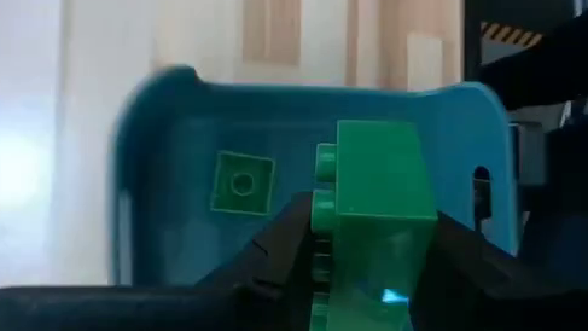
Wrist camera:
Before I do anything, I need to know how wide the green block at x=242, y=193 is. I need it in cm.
3.3
